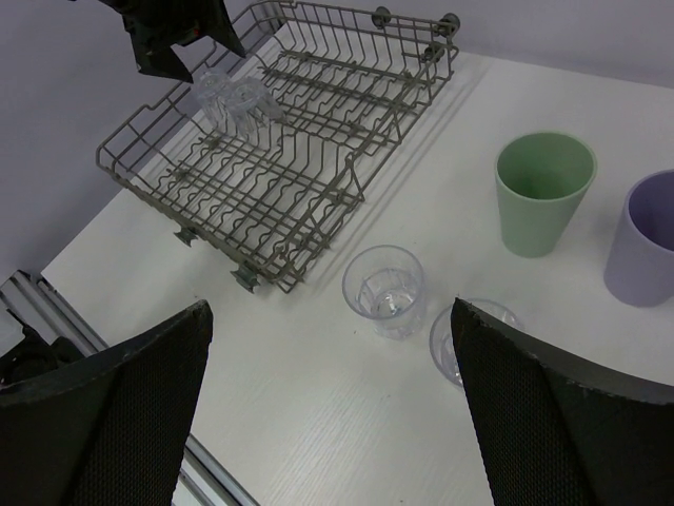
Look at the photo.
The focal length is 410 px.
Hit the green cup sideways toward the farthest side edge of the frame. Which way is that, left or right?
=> left
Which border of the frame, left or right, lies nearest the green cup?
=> right
